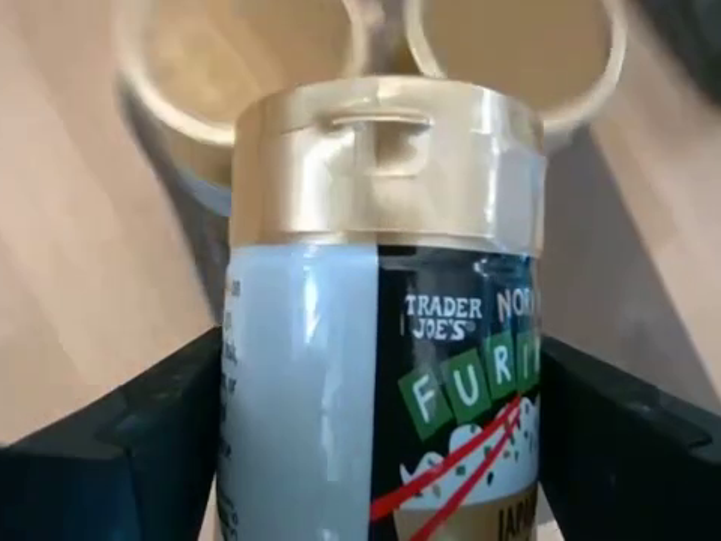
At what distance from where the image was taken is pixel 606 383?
7.8 cm

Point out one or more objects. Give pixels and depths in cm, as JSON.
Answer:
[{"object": "tan flip lid", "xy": [391, 188], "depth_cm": 7.1}]

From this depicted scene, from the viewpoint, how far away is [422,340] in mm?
70

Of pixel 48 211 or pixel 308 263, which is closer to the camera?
pixel 308 263

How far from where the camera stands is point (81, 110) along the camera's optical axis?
220mm

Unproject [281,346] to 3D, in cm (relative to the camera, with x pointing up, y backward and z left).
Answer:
(-1.1, -7.1, 1.2)

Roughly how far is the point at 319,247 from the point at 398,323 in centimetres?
1.6

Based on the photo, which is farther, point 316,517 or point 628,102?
point 628,102

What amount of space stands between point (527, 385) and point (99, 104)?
0.229 metres

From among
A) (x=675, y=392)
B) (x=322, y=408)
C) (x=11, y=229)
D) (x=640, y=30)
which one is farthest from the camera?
(x=640, y=30)

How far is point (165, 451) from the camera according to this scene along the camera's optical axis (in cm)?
6.4

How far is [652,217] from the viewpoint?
255 mm

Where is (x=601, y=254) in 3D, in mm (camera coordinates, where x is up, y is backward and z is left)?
(8, -247, -118)

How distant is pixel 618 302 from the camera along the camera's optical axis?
0.801 ft

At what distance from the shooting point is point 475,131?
74 millimetres

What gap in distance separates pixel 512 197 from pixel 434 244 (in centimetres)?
1.7

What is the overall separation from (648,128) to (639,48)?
4.6 cm

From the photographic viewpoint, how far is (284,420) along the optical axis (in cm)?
7.0
